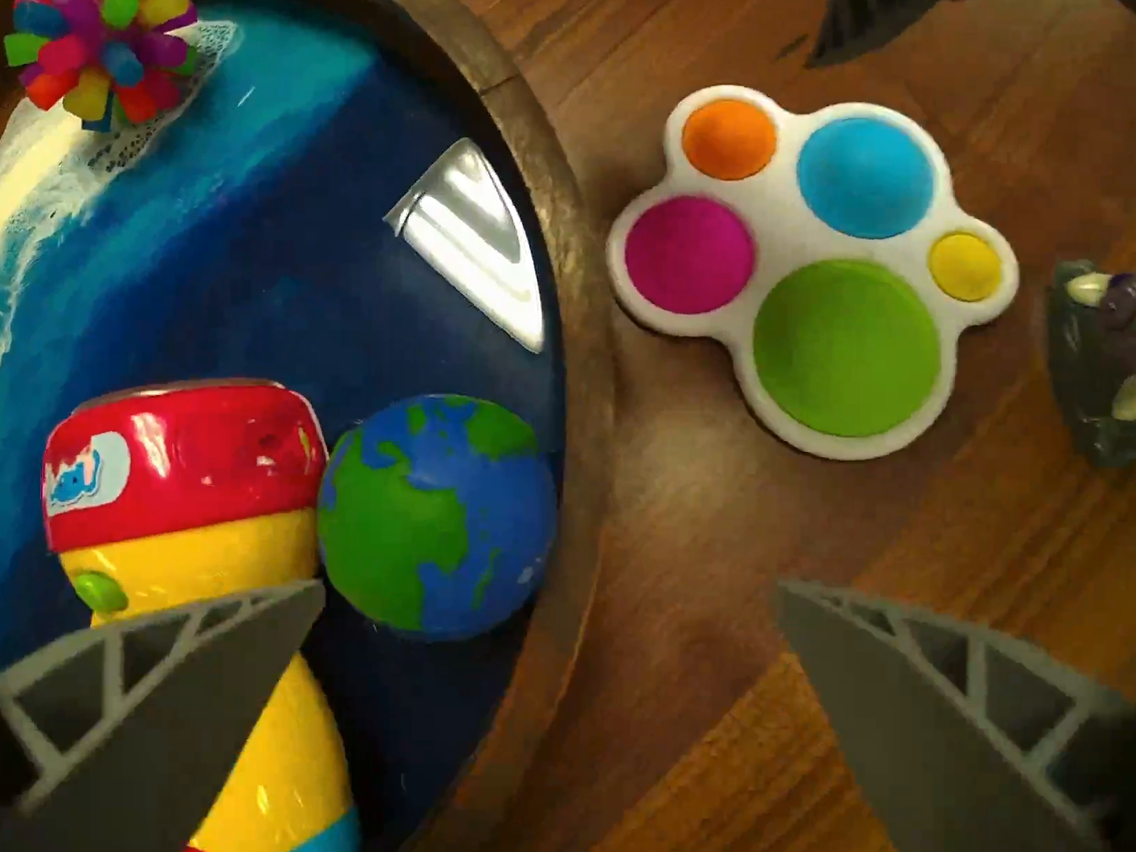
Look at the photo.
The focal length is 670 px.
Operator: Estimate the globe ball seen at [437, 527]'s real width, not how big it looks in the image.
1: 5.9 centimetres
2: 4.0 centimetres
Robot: 1
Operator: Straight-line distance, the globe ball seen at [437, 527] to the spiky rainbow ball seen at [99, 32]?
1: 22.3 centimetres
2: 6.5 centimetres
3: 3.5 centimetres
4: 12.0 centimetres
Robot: 1
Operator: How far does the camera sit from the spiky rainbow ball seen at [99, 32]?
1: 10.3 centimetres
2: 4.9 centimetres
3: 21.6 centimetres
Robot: 3
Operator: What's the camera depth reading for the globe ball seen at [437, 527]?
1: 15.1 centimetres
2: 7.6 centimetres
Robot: 1
